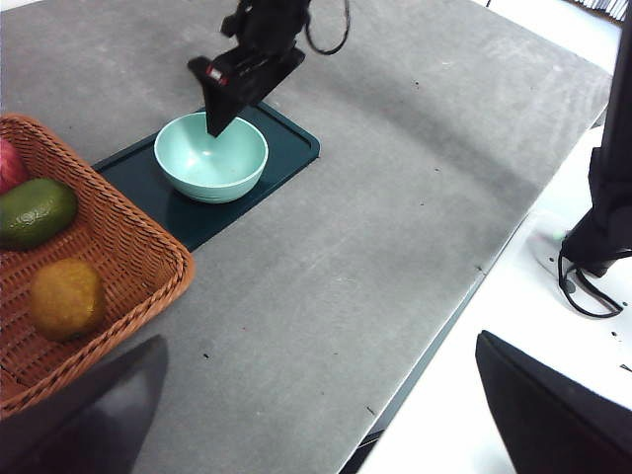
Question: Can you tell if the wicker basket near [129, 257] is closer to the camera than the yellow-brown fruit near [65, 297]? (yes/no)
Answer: no

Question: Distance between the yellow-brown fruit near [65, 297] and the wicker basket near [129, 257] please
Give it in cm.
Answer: 7.7 centimetres

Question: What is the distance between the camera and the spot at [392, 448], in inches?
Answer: 15.6 inches

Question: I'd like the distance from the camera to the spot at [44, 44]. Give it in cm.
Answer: 64.9 centimetres

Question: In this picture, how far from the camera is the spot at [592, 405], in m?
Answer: 0.082 metres

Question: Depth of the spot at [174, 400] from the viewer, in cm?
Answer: 38.7 centimetres

